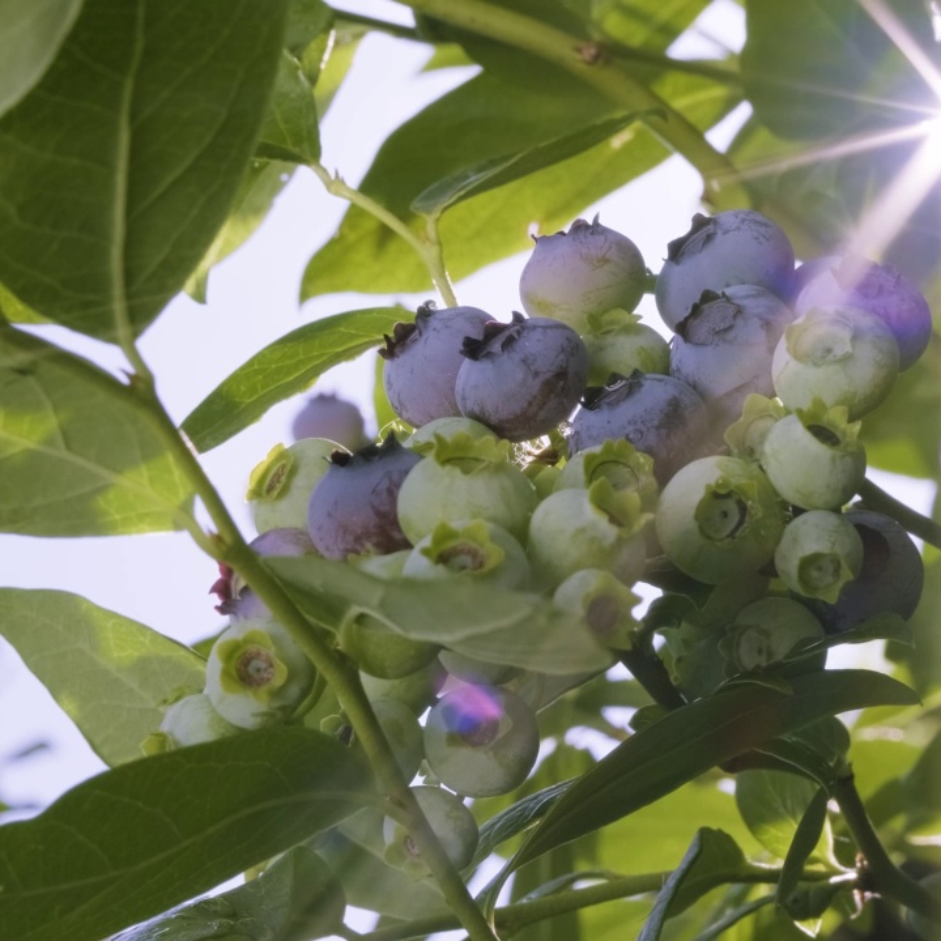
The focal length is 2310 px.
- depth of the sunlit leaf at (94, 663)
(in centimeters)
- The sunlit leaf at (94, 663) sits about 26.7 centimeters away.
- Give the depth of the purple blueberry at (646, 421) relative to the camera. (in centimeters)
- I'd estimate 23.4 centimeters.
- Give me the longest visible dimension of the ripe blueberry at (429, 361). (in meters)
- Around 0.013 meters long.
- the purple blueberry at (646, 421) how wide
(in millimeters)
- Looks like 14 millimeters.
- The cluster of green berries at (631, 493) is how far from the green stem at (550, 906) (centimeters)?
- About 6.4 centimeters.
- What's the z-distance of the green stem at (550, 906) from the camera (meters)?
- Around 0.262 meters.
